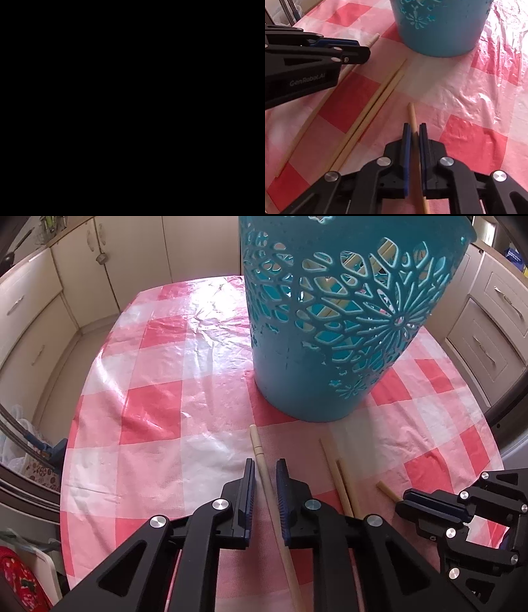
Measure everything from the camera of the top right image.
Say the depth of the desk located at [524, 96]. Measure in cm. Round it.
13
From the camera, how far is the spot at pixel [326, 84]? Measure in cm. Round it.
10
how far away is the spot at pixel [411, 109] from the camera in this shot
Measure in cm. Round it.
14
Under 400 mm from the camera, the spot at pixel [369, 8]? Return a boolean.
true
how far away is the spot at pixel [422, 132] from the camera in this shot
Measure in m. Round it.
0.11
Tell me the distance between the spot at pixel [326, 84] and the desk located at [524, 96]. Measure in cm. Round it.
17
